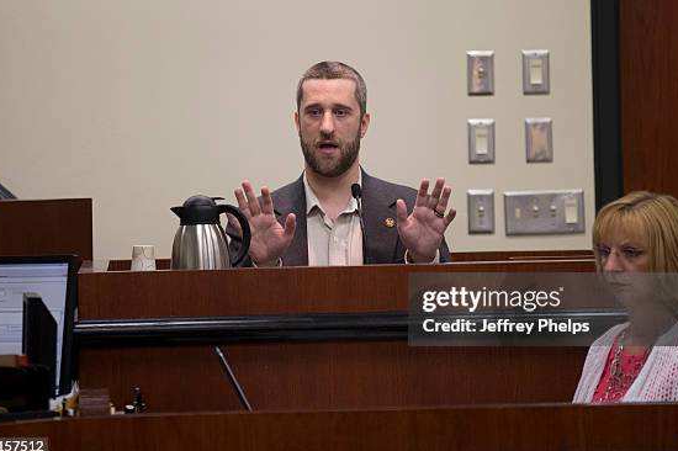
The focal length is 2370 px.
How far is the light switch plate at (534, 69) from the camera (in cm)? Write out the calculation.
Opposite edges: (535, 49), (536, 95)
Actual size ≈ 14.2 cm
Size in the image = √((536 − 535)² + (95 − 49)²) = 46 px
Distance from the camera = focal length × actual size ÷ size in the image = 2370 × 14.2 ÷ 46 = 731.6 cm
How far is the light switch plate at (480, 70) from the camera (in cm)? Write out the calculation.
Opposite edges: (480, 50), (480, 95)
Actual size ≈ 14.2 cm
Size in the image = 95 − 50 = 45 px
Distance from the camera = focal length × actual size ÷ size in the image = 2370 × 14.2 ÷ 45 = 747.9 cm
